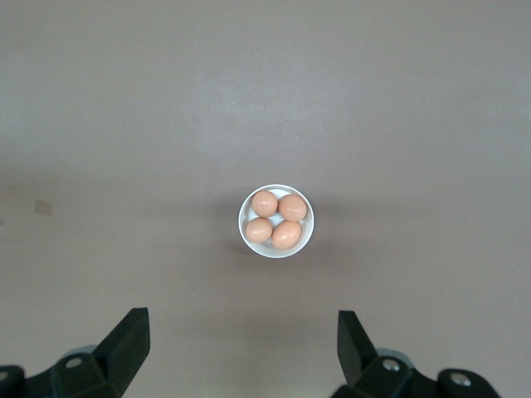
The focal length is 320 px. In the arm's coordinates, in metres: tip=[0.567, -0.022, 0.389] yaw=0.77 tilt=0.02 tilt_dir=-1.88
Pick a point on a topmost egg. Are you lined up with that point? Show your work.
Topmost egg: at (264, 203)
Where the gripper would land: (262, 210)
Gap right in the picture ≈ 0.003 m
Gap up in the picture ≈ 0.012 m
Picture right, in the arm's axes = (cos(yaw), sin(yaw)) = (cos(0.77), sin(0.77)) = (0.718, 0.696)
Picture up, in the arm's axes = (-sin(yaw), cos(yaw)) = (-0.696, 0.718)
Move = gap right * picture right + gap up * picture up = 0.003 * (0.718, 0.696) + 0.012 * (-0.696, 0.718) = (-0.006, 0.011) m
Target = tip + move = (0.567, -0.022) + (-0.006, 0.011) = (0.561, -0.011) m
Length of the move = sqrt((-0.006)^2 + 0.011^2) = 0.013 m
Lined up (within 0.02 m)? 0.013 < 0.02, so yes
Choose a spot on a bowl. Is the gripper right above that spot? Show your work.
Bowl: at (264, 249)
Where the gripper would land: (262, 210)
Gap right in the picture ≈ 0.002 m
Gap up in the picture ≈ -0.066 m
Picture right, in the arm's axes = (cos(yaw), sin(yaw)) = (cos(0.77), sin(0.77)) = (0.718, 0.696)
Picture up, in the arm's axes = (-sin(yaw), cos(yaw)) = (-0.696, 0.718)
Move = gap right * picture right + gap up * picture up = 0.002 * (0.718, 0.696) + (-0.066) * (-0.696, 0.718) = (0.047, -0.046) m
Target = tip + move = (0.567, -0.022) + (0.047, -0.046) = (0.614, -0.068) m
Length of the move = sqrt(0.047^2 + (-0.046)^2) = 0.066 m
Lined up (within 0.02 m)? 0.066 >= 0.02, so no
